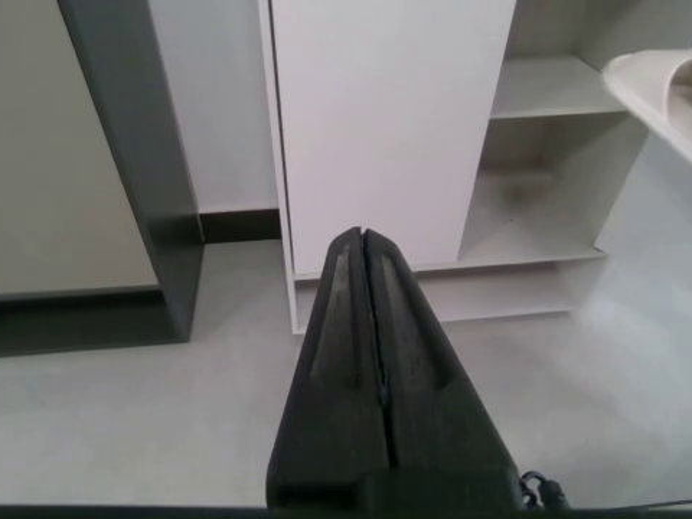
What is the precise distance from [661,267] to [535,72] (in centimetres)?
28.9

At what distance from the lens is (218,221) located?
0.841 metres

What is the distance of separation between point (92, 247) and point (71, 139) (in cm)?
14.4

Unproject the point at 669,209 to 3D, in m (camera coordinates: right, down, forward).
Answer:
(0.371, -0.057, 0.558)

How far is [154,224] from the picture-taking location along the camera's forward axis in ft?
1.881

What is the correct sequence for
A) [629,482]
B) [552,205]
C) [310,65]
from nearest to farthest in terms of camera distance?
1. [310,65]
2. [629,482]
3. [552,205]

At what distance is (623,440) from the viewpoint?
611mm

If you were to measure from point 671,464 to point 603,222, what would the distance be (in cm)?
31.1

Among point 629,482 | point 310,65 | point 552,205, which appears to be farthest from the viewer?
point 552,205

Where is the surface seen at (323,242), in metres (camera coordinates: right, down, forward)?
(-0.031, -0.021, 0.594)

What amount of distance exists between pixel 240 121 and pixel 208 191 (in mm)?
142

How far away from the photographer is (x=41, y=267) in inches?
22.03

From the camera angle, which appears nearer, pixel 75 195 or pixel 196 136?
pixel 75 195

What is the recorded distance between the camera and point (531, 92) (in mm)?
579

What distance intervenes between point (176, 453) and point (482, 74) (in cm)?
56.0

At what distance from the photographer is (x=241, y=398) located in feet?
2.083

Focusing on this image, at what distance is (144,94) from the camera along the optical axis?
0.569m

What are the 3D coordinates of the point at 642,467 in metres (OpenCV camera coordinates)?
(0.360, 0.255, 0.586)

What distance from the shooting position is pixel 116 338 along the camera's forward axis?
670mm

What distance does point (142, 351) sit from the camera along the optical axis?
68.7 centimetres

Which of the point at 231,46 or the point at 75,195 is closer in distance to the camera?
the point at 75,195

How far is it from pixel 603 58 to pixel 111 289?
70.1 cm
